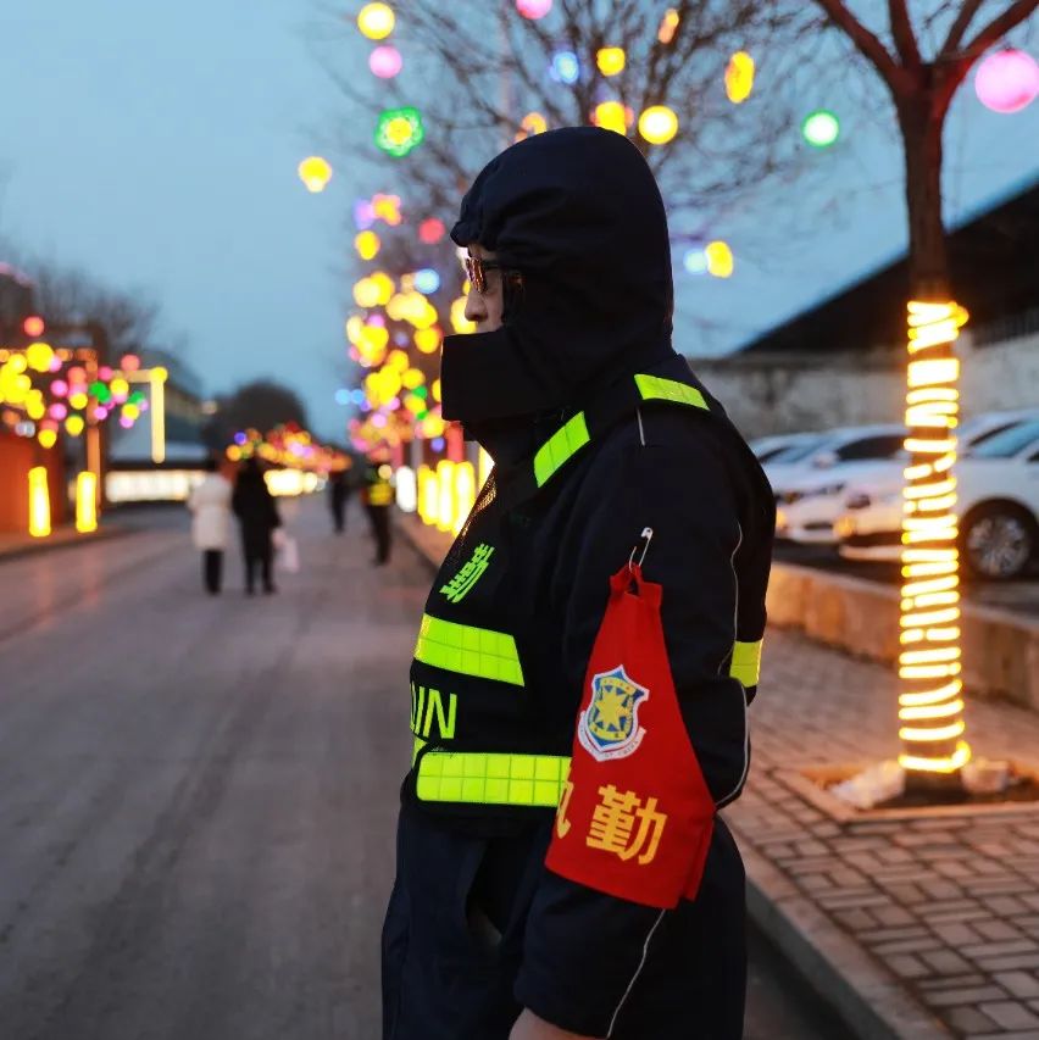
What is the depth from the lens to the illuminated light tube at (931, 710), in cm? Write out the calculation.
Edge pixels: (898, 710), (964, 709)
True span parallel to the image plane ≈ 28.3 cm
Apparent span = √((964 − 898)² + (710 − 709)²) = 66 px
Focal length ≈ 1320 px
Depth = focal length × true span / apparent span = 1320 × 28.3 / 66 = 566.0 cm
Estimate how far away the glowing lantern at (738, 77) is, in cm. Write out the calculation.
Edge pixels: (743, 51), (735, 103)
True span parallel to the image plane ≈ 34.3 cm
Apparent span = √((743 − 735)² + (103 − 51)²) = 53 px
Depth = focal length × true span / apparent span = 1320 × 34.3 / 53 = 854.3 cm
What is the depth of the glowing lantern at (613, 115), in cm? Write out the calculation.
Edge pixels: (593, 111), (629, 123)
True span parallel to the image plane ≈ 31.3 cm
Apparent span = √((629 − 593)² + (123 − 111)²) = 38 px
Depth = focal length × true span / apparent span = 1320 × 31.3 / 38 = 1087.3 cm
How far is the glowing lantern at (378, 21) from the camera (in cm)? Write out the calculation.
Edge pixels: (378, 0), (378, 42)
True span parallel to the image plane ≈ 32.4 cm
Apparent span = 42 − 0 = 42 px
Depth = focal length × true span / apparent span = 1320 × 32.4 / 42 = 1018.3 cm
